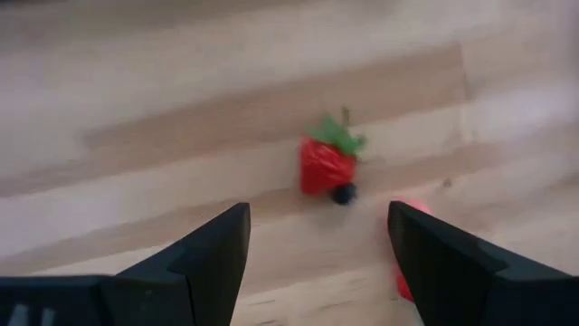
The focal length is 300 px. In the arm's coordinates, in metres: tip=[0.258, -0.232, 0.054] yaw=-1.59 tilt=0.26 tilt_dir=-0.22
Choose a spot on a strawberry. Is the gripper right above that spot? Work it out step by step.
Strawberry: at (326, 163)
Where the gripper would land: (309, 188)
Offset right in the image ≈ 0.007 m
Offset up in the image ≈ 0.015 m
Image right, in the arm's axes = (cos(yaw), sin(yaw)) = (cos(-1.59), sin(-1.59)) = (-0.019, -1.000)
Image up, in the arm's axes = (-sin(yaw), cos(yaw)) = (1.000, -0.019)
Move = offset right · image right + offset up · image up = 0.007 · (-0.019, -1.000) + 0.015 · (1.000, -0.019) = (0.015, -0.007) m
Goal = tip + move = (0.258, -0.232) + (0.015, -0.007) = (0.273, -0.239) m
Length of the move = √(0.015² + (-0.007)²) = 0.017 m
Lined up (within 0.02 m)? 0.017 < 0.02, so yes
